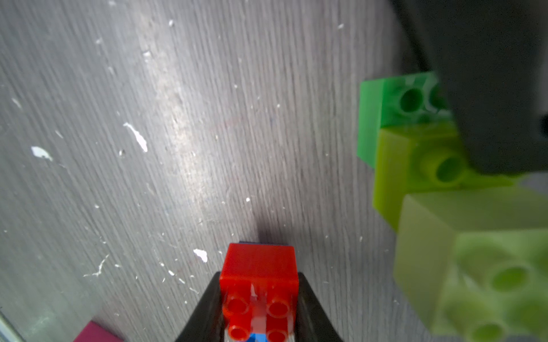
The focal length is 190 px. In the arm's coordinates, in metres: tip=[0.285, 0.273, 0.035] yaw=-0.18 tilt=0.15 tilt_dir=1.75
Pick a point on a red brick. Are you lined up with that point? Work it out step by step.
Red brick: pixel (261, 257)
Where the gripper would land: (267, 281)
Offset right in the picture ≈ -0.003 m
Offset up in the picture ≈ 0.016 m
Picture right, in the arm's axes = (cos(yaw), sin(yaw)) = (cos(-0.18), sin(-0.18)) = (0.984, -0.179)
Picture up, in the arm's axes = (-sin(yaw), cos(yaw)) = (0.179, 0.984)
Move = offset right × picture right + offset up × picture up = -0.003 × (0.984, -0.179) + 0.016 × (0.179, 0.984) = (0.000, 0.016) m
Goal = tip + move = (0.285, 0.273) + (0.000, 0.016) = (0.285, 0.289) m
Distance to move = √(0.000² + 0.016²) = 0.016 m
Lined up (within 0.02 m)? 0.016 < 0.02, so yes
